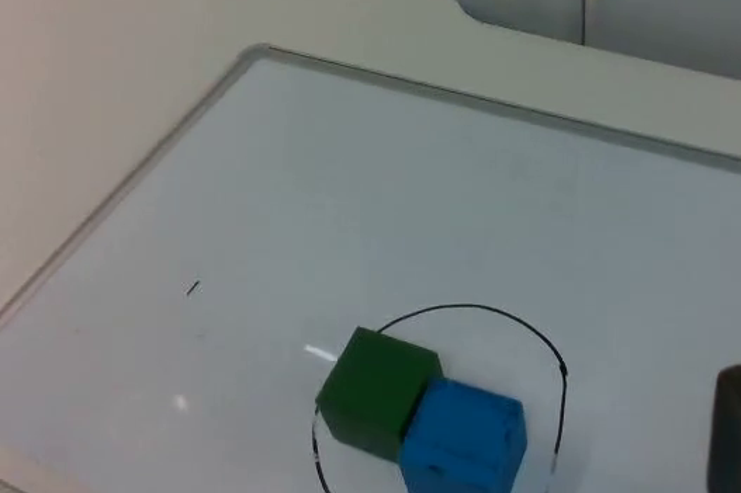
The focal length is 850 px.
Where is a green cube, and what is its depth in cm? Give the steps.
Location: (376, 393)
Endpoints: (347, 444), (403, 341)
Apparent span = √((403 − 347)² + (444 − 341)²) = 117 px
Real span ≈ 6.4 cm
Distance from the camera = focal length × real span / apparent span = 850 × 6.4 / 117 = 46.5 cm
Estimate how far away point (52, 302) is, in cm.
57.7
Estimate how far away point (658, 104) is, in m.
0.646
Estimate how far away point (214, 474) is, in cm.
48.1
